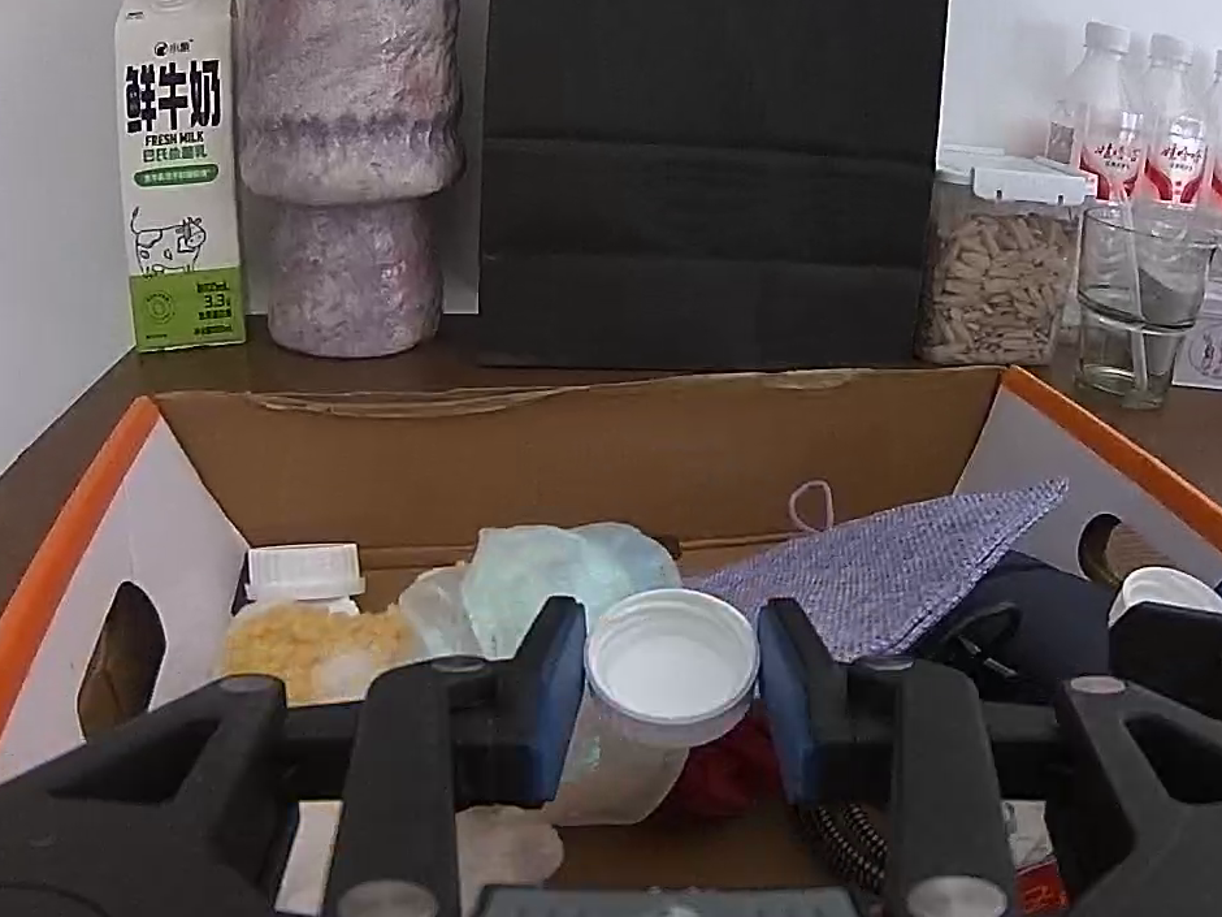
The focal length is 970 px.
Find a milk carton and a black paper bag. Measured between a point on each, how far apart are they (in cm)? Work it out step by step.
Milk carton: pixel (182, 195), depth ~ 50.9 cm
Black paper bag: pixel (715, 85), depth ~ 51.2 cm
Offset across the image ~ 31.4 cm
Depth offset = 51.2 - 50.9 = 0.3 cm
Straight-line distance = sqrt(offset across the image**2 + depth offset**2) = sqrt(31.4**2 + 0.3**2) = 31.4 cm
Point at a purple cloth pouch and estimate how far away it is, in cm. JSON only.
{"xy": [891, 559], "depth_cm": 24.4}
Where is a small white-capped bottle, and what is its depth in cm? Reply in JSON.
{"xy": [304, 569], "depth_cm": 29.0}
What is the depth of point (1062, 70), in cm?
63.2
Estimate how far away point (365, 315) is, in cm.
53.6
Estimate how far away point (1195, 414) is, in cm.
53.5
